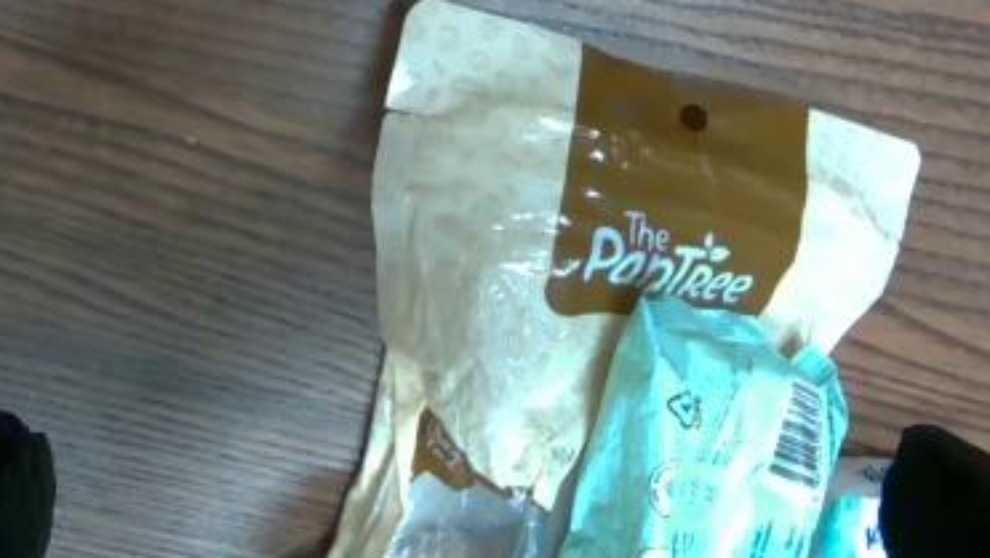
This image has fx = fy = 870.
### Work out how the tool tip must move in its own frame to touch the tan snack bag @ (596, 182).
Right: 1.3 inches, down: 0.8 inches and forward: 4.2 inches

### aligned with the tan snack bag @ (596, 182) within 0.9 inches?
No

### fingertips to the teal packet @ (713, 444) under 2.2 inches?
No

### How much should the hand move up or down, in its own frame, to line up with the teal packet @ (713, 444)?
Down: 3.0 inches

